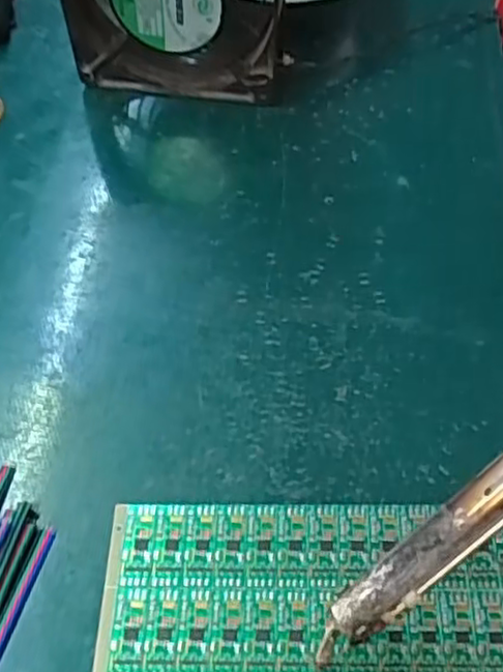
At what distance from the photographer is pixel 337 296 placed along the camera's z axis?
0.347m

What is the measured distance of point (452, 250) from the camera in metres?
0.361

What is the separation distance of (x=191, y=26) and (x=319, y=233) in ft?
0.440

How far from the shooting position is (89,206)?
1.238 feet

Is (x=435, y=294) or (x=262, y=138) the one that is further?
(x=262, y=138)

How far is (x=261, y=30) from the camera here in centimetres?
42.7

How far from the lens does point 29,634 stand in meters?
0.262

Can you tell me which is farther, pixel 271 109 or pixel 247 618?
pixel 271 109

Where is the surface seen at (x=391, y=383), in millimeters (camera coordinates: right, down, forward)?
(64, 22, 321)

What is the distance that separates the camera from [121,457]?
0.301 meters

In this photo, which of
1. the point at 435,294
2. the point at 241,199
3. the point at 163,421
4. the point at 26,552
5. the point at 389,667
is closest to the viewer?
the point at 389,667

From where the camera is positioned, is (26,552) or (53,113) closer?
(26,552)

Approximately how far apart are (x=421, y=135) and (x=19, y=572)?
31.3 centimetres

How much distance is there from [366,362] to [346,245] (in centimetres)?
7.0

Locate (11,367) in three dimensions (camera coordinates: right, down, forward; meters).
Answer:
(-0.109, 0.014, 0.325)

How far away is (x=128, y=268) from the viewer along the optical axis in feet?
1.172

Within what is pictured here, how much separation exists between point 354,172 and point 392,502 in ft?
0.626

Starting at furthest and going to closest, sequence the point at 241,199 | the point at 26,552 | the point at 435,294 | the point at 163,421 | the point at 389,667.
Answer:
1. the point at 241,199
2. the point at 435,294
3. the point at 163,421
4. the point at 26,552
5. the point at 389,667

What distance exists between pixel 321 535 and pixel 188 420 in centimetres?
7.5

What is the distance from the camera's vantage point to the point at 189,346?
33.2 cm

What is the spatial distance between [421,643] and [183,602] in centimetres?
8.8

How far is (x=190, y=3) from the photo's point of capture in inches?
14.71

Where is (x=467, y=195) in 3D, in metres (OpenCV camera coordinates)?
(0.117, -0.076, 0.381)
